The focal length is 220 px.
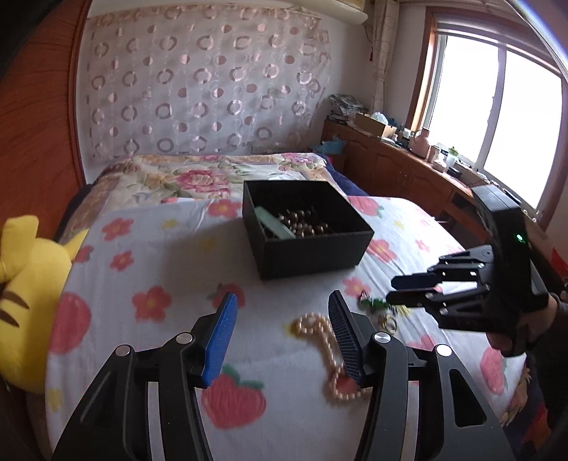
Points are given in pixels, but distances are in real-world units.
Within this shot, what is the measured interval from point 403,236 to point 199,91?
1.911m

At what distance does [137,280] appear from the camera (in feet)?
0.646

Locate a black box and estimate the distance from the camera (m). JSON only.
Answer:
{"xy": [311, 249], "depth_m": 0.217}

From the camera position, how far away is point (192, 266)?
0.227 meters

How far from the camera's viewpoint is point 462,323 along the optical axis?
12.1 centimetres

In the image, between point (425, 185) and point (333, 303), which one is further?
point (425, 185)

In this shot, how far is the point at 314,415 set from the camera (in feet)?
0.420

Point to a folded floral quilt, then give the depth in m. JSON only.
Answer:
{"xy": [198, 177], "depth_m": 1.004}

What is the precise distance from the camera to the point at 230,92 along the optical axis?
1.547 metres

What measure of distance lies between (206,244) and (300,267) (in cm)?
11.9

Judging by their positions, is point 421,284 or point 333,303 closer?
point 333,303

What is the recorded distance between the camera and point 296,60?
149.9 centimetres

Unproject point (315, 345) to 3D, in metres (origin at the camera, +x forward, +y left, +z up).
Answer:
(0.179, -0.029, -0.093)

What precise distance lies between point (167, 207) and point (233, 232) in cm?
12.5

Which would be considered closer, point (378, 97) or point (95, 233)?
point (95, 233)

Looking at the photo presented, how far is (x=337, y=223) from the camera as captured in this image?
299 millimetres

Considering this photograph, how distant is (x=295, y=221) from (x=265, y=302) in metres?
0.111

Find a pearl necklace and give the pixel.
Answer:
(331, 351)

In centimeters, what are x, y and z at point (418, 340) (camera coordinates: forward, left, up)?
(18.9, -14.8, -10.9)

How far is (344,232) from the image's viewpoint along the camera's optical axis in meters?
0.285

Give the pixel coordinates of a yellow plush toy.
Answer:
[24,294]
